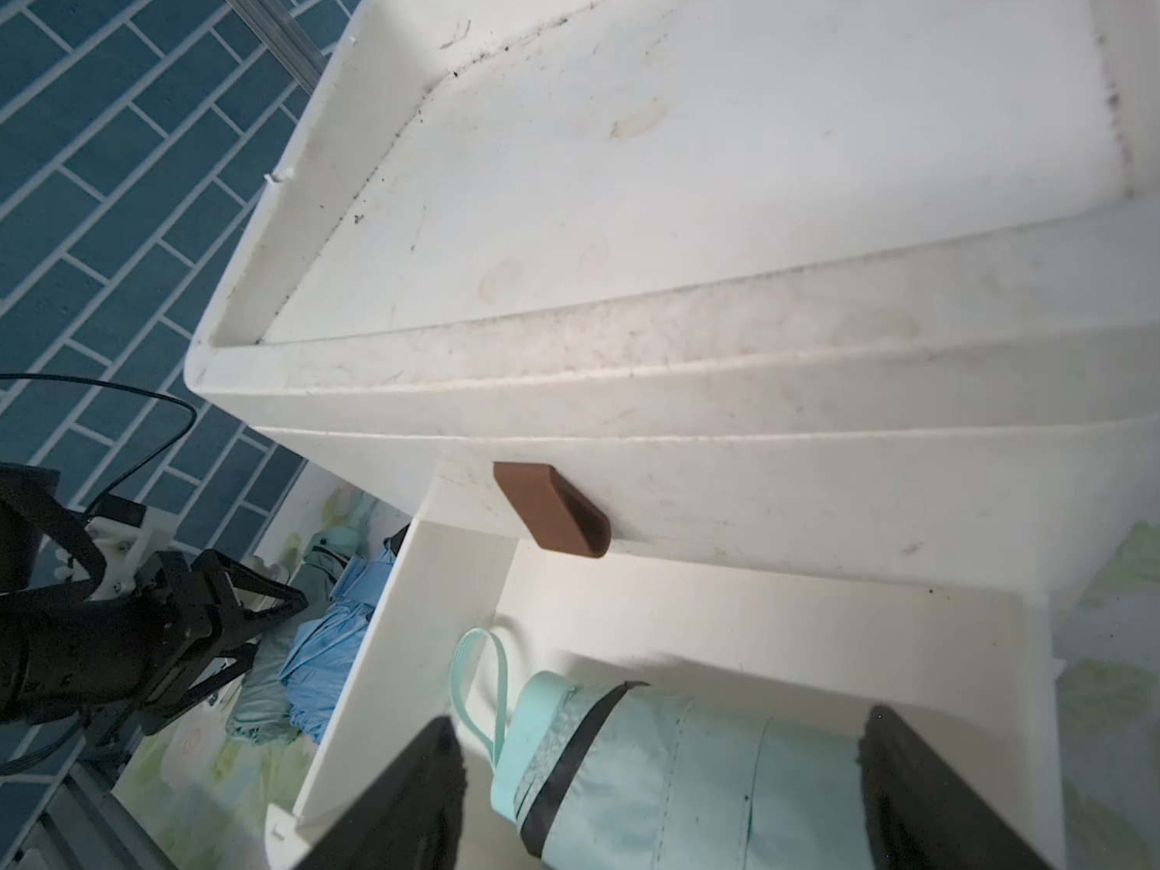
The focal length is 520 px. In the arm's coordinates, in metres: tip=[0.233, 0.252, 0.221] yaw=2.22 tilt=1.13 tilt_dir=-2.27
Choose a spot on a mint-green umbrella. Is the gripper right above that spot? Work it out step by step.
Mint-green umbrella: pixel (702, 789)
Going straight down, the gripper lands at: (778, 776)
Error right in the image ≈ -0.026 m
Error up in the image ≈ -0.003 m
Image right, in the arm's axes = (cos(yaw), sin(yaw)) = (cos(2.22), sin(2.22)) = (-0.605, 0.797)
Image up, in the arm's axes = (-sin(yaw), cos(yaw)) = (-0.797, -0.605)
Move = error right × image right + error up × image up = -0.026 × (-0.605, 0.797) + (-0.003) × (-0.797, -0.605) = (0.018, -0.019) m
New position = tip + move = (0.233, 0.252) + (0.018, -0.019) = (0.251, 0.233) m
Length of the move = √(0.018² + (-0.019)²) = 0.026 m
Lined up (within 0.02 m)? 0.026 ≥ 0.02, so no
